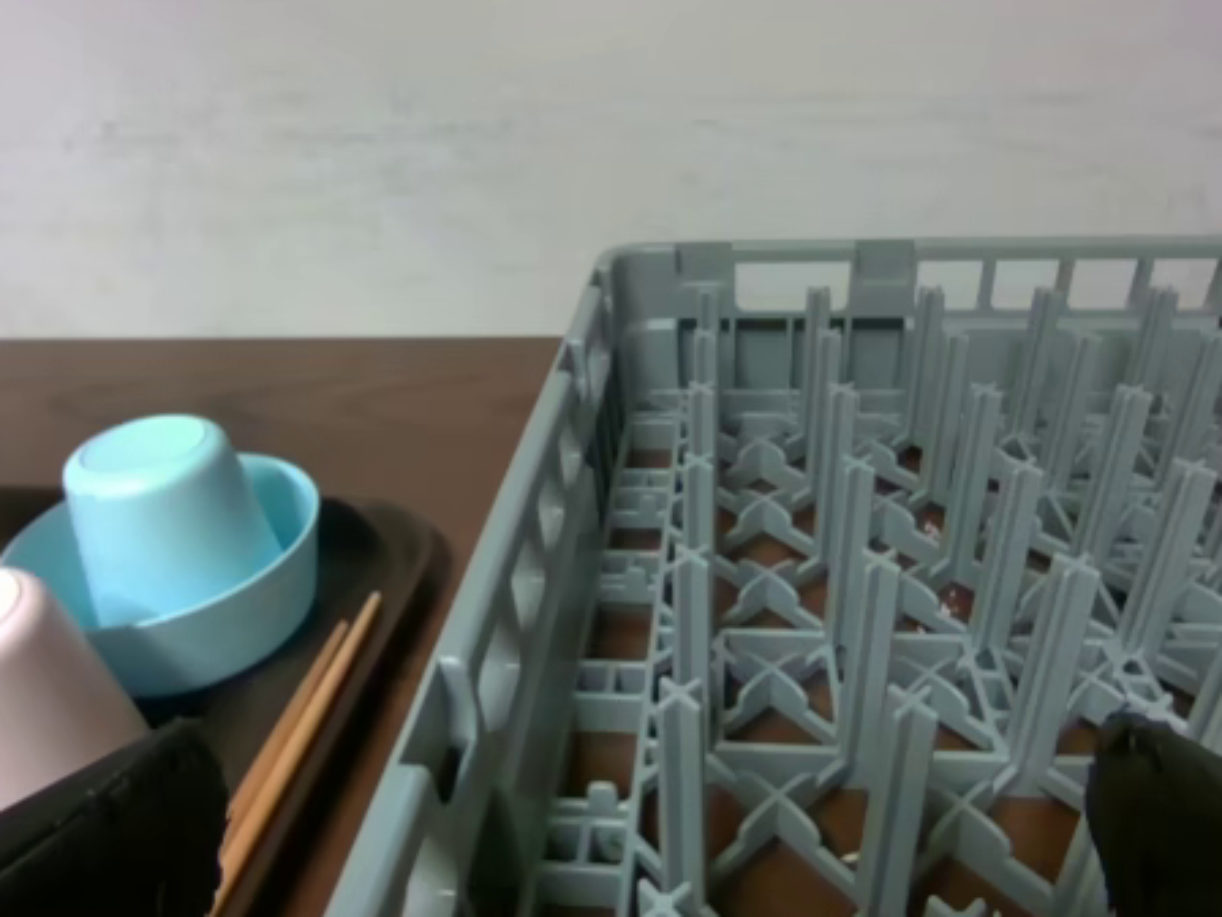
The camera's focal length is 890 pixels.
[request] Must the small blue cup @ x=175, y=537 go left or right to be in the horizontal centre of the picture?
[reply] right
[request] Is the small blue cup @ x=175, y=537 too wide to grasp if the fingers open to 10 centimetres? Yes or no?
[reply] no
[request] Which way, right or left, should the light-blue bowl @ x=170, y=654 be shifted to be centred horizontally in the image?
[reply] right
